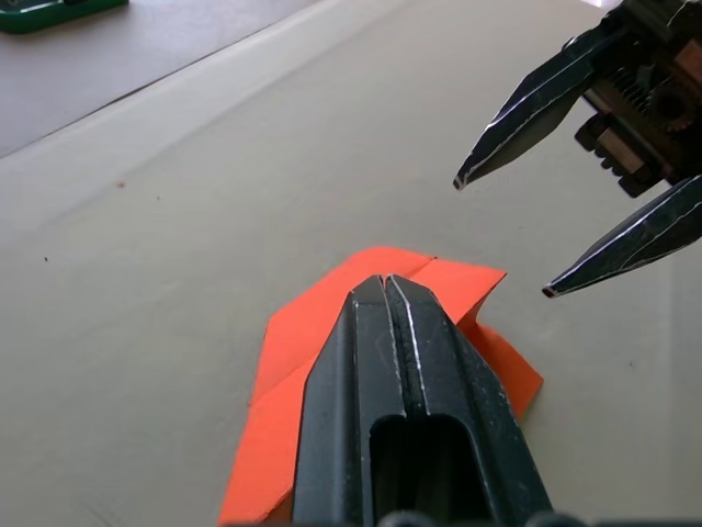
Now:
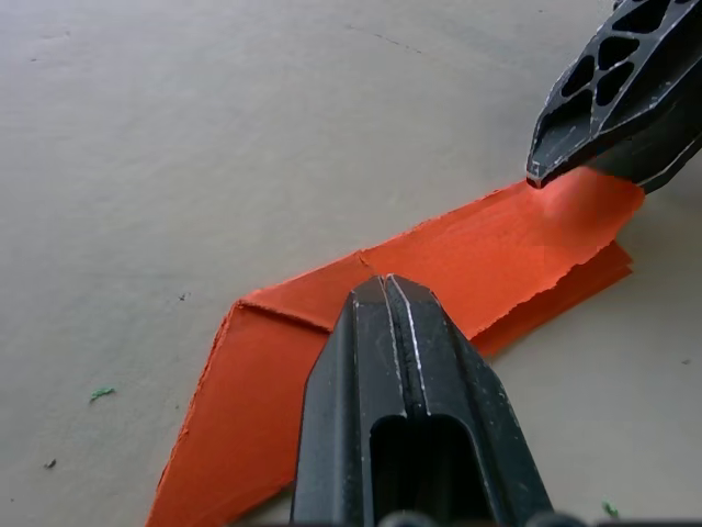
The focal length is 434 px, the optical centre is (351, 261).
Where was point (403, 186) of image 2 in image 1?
hidden
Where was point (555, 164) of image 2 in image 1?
moved
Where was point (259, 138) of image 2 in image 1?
hidden
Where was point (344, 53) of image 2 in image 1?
hidden
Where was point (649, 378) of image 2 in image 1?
out of view
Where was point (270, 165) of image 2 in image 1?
hidden
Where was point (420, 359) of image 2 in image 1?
on the gripper
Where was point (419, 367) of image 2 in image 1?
on the gripper
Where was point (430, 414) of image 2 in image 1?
on the gripper
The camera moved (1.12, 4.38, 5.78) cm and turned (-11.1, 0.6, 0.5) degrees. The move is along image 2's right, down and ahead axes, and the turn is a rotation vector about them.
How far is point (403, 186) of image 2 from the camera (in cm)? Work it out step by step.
Same point in image 1: hidden, so can't triangulate
Estimated depth ≈ 13.4 cm
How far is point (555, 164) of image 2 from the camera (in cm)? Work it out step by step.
Same point in image 1: it moved, so can't triangulate
Estimated depth ≈ 11.7 cm
